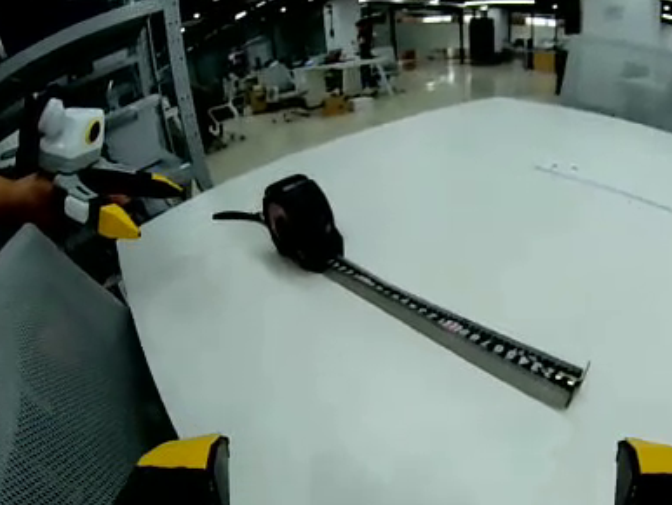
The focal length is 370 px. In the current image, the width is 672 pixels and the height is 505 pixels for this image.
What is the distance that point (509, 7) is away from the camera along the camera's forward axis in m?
4.501

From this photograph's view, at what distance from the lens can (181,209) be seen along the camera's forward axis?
63.6 cm

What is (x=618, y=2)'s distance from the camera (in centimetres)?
269.4

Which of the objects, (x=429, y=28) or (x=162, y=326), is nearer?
(x=162, y=326)

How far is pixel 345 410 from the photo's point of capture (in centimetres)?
22.0

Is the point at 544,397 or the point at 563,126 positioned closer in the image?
the point at 544,397

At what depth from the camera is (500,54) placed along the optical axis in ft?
15.798

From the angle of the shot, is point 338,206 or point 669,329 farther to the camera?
point 338,206

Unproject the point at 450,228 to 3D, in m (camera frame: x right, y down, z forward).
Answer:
(0.118, -0.025, 0.370)

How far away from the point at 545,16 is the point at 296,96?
4.040 m

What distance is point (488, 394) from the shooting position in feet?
0.672

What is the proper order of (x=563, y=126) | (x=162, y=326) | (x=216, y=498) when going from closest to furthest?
(x=216, y=498), (x=162, y=326), (x=563, y=126)

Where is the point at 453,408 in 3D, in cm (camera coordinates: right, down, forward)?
(6.8, 9.6, 20.3)

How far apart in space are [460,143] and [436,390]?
1.603 ft

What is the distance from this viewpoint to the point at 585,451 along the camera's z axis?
151 millimetres

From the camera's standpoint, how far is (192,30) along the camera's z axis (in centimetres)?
485.5

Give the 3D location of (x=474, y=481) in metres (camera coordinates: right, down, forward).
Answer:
(0.067, 0.124, 0.160)

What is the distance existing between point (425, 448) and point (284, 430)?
89 millimetres

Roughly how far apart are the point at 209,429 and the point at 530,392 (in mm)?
214

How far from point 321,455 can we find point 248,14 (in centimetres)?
645.9

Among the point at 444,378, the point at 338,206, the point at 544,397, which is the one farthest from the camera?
the point at 338,206

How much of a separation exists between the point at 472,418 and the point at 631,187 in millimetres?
419

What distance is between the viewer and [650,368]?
176 millimetres
